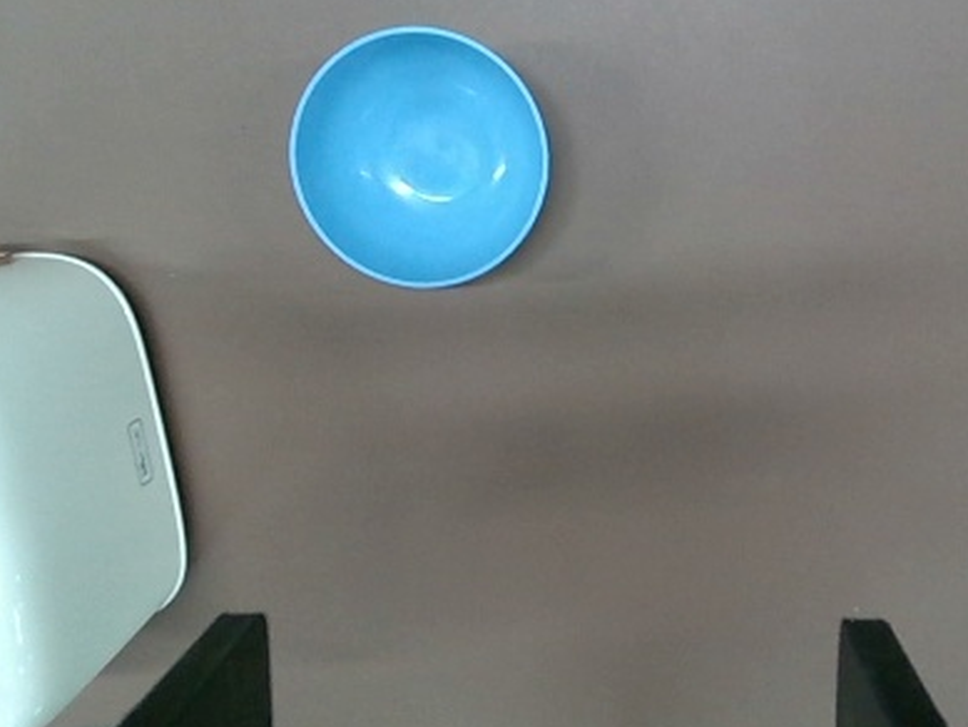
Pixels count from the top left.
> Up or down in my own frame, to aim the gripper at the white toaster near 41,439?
down
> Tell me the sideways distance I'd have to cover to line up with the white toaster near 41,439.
27cm to the left
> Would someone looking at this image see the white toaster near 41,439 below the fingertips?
no
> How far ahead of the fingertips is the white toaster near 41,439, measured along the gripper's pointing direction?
approx. 29cm
